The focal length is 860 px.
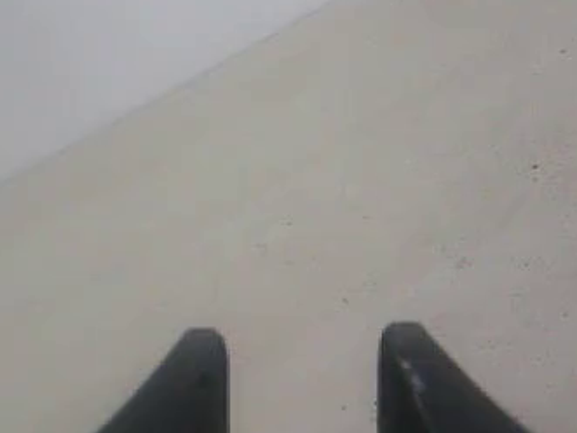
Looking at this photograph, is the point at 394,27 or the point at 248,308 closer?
the point at 248,308

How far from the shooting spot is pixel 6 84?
637 mm

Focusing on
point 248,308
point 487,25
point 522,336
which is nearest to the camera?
point 522,336

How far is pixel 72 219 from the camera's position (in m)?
0.561

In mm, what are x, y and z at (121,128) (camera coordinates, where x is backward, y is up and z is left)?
(-641, 66, 125)

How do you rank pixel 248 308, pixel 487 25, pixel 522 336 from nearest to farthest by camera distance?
pixel 522 336
pixel 248 308
pixel 487 25

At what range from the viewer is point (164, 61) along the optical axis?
2.151 ft

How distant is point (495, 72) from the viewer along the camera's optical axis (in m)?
0.479

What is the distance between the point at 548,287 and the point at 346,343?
8.8 cm

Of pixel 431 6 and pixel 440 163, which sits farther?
pixel 431 6

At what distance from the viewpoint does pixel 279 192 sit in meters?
0.480

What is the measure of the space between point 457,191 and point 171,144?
0.238 m

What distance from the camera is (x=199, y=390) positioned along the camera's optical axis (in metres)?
0.096

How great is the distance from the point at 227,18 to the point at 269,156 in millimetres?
176

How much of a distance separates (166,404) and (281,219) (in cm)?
36.9

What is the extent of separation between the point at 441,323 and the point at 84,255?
247 millimetres

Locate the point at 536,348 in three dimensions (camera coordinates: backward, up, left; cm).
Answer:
(-32.4, -4.9, -9.3)

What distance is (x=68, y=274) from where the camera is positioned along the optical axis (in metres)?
0.508

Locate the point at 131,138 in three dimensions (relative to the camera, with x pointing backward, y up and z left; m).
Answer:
(-0.617, 0.056, 0.113)

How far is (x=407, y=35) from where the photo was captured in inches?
21.97

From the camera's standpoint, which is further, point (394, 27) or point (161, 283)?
point (394, 27)

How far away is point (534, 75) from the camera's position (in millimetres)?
460

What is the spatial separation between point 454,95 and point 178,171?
0.182 m
